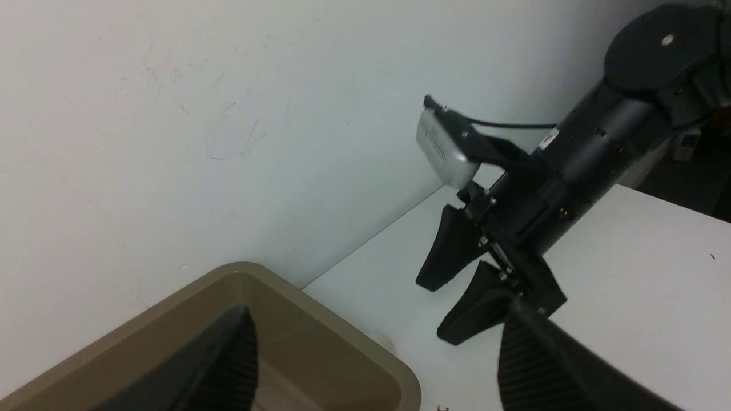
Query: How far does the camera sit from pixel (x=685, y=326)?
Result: 0.541 metres
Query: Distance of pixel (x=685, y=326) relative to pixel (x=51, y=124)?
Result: 0.598 metres
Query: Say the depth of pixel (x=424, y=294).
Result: 0.575 metres
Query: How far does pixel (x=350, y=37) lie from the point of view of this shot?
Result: 0.481 metres
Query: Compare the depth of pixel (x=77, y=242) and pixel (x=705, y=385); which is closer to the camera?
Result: pixel (x=77, y=242)
